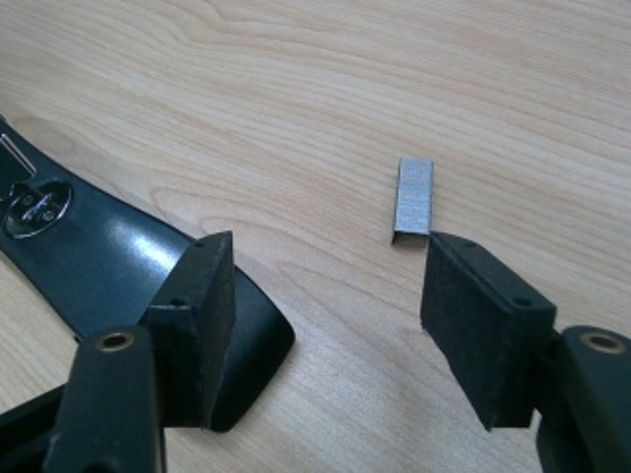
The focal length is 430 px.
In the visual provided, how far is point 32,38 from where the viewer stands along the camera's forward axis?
0.25 m

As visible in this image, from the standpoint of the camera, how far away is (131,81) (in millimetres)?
222

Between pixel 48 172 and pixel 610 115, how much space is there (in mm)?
236

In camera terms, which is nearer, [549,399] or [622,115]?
[549,399]

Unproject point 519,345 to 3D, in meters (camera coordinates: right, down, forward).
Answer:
(0.033, 0.018, 0.072)

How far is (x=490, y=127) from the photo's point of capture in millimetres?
190

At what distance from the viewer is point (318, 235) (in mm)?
165

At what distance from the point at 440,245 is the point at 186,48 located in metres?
0.20

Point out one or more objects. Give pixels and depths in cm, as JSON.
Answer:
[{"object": "staple strip", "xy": [415, 198], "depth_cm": 16.0}]

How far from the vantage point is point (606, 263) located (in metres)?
0.15

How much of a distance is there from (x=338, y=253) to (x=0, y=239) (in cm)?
12.7

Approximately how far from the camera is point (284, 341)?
0.14 metres

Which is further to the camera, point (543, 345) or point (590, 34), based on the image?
point (590, 34)

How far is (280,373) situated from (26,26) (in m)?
0.27

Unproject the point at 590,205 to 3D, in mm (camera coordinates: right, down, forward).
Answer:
(103, -11, 165)

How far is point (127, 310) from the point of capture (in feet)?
0.44

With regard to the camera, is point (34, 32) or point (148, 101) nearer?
point (148, 101)

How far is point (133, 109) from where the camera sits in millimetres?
210
